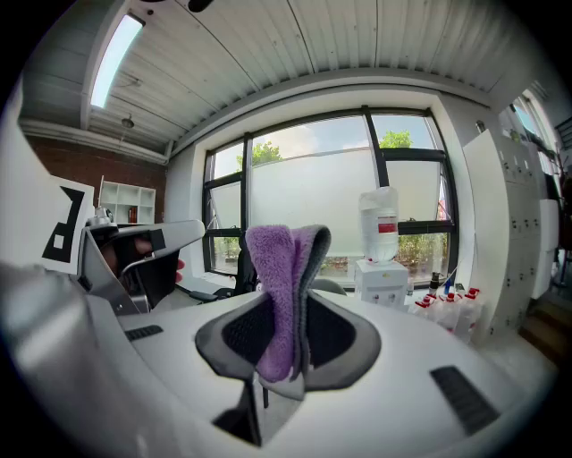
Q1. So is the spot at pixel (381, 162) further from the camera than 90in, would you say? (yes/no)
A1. No.

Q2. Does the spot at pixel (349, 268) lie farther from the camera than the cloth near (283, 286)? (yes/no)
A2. Yes.

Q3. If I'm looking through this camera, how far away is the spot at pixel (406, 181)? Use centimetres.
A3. ~109.2cm.

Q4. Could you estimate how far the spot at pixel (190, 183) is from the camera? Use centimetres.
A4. ~176.2cm.

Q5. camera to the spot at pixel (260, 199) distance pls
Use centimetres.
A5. ~171.6cm.

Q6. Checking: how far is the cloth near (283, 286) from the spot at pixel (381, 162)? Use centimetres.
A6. ~153.4cm.

